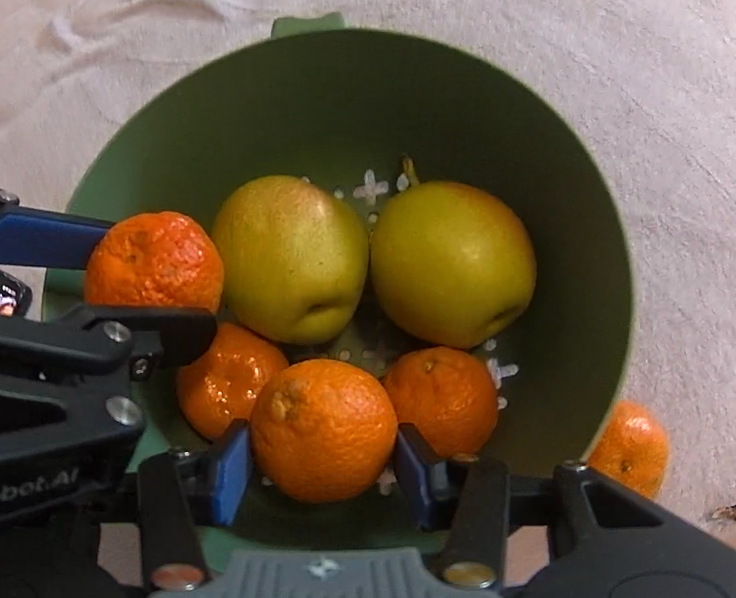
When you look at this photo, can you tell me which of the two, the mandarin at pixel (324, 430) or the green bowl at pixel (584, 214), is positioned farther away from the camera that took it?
The green bowl

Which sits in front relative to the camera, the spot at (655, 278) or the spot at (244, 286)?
The spot at (244, 286)

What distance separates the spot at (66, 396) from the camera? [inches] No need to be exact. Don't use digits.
Three inches

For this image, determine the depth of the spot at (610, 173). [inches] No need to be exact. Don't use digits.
Nine inches

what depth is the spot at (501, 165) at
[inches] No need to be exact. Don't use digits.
Seven inches

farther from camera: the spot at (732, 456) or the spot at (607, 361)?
The spot at (732, 456)

